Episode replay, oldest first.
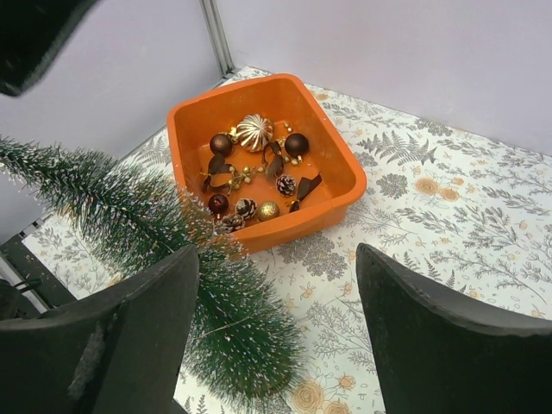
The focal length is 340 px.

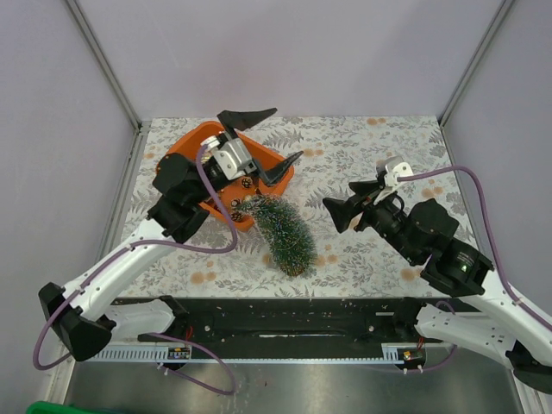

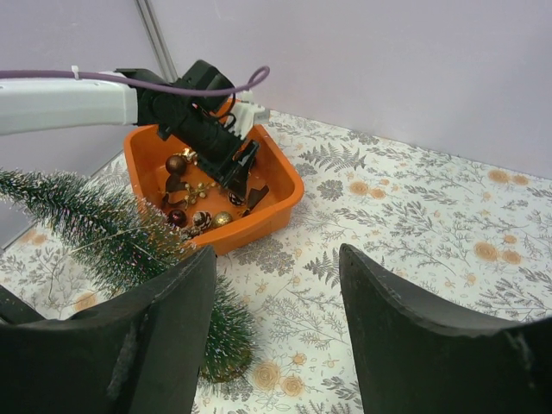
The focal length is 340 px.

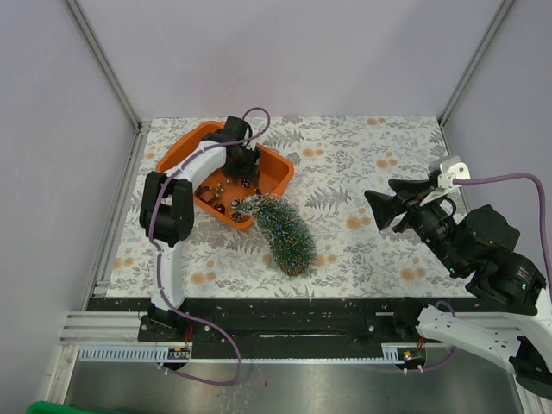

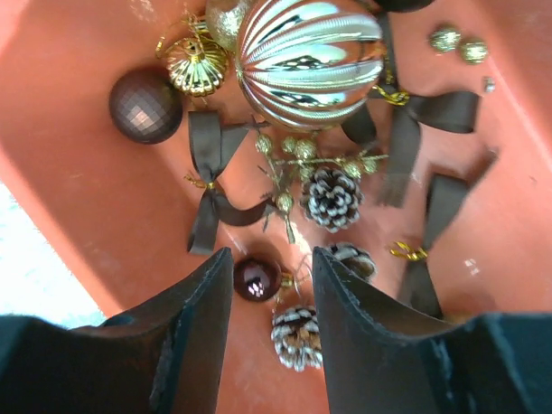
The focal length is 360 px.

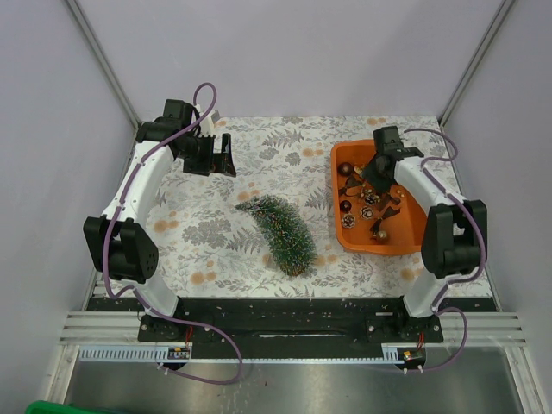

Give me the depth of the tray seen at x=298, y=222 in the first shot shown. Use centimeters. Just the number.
47.1
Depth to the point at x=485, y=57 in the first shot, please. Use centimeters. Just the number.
57.7
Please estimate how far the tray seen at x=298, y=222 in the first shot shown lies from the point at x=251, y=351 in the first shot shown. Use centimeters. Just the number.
19.6
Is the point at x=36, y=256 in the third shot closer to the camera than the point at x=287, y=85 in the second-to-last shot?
No.
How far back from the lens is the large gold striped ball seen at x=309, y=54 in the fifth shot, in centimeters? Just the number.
16.3
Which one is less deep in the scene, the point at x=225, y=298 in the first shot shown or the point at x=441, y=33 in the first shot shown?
point at x=225, y=298 in the first shot shown
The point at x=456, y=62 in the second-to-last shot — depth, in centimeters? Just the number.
21.0
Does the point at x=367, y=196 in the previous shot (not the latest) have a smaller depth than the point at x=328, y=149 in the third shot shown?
Yes.
